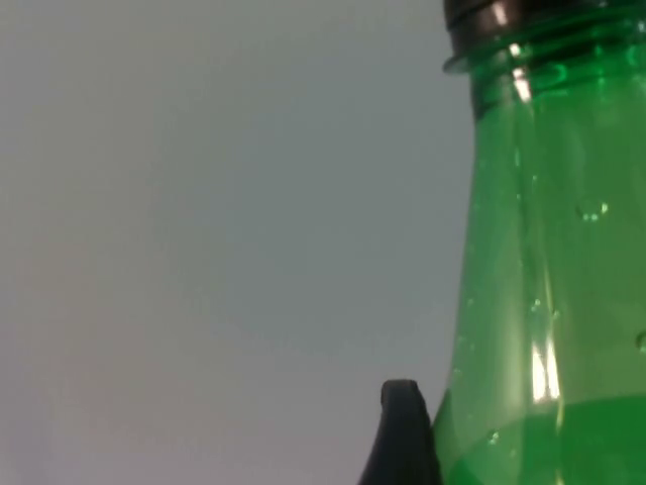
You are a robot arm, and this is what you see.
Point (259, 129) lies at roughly 0.340m from the camera.
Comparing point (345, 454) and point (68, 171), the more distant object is point (345, 454).
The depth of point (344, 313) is 0.370m.
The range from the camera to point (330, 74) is 0.342m.
